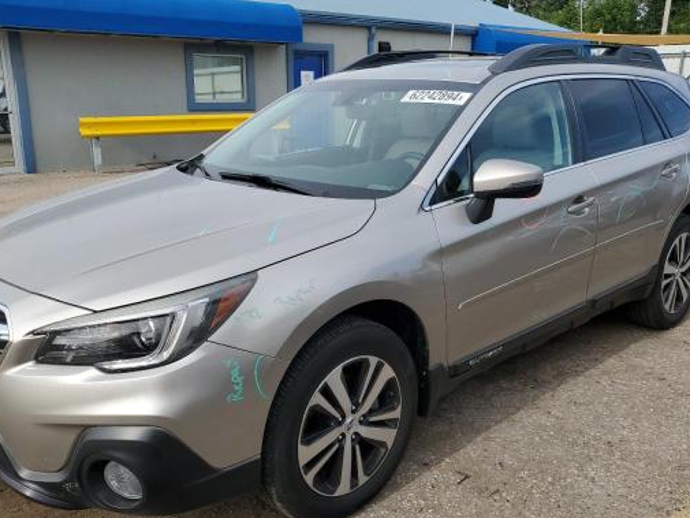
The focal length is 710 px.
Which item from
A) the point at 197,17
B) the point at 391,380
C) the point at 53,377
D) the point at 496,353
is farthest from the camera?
the point at 197,17

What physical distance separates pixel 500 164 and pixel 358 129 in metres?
0.82

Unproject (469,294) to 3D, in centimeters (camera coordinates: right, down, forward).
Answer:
(53, 15, 304)

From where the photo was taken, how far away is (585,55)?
4.15 meters

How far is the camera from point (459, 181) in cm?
310

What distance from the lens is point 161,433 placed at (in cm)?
212

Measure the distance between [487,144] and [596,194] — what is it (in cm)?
85

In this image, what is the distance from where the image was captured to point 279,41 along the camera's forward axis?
47.6 feet

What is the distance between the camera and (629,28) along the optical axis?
46.3m

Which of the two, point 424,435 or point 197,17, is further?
point 197,17

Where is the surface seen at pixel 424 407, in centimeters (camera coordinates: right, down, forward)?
(34, 64, 304)

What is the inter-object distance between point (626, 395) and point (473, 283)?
1367 mm

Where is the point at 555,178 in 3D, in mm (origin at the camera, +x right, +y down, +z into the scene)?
(1044, -399, 3563)

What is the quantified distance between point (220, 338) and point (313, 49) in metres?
14.4

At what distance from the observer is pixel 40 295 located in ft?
7.49

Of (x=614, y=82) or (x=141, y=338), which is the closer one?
(x=141, y=338)

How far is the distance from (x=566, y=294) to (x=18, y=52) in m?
11.0

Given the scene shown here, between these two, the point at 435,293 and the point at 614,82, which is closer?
the point at 435,293

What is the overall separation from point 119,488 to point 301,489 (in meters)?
0.62

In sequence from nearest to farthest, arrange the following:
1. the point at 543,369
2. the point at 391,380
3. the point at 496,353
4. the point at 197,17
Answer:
1. the point at 391,380
2. the point at 496,353
3. the point at 543,369
4. the point at 197,17

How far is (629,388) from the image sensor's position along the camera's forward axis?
153 inches

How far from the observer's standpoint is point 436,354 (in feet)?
9.71

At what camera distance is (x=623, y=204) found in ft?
13.0
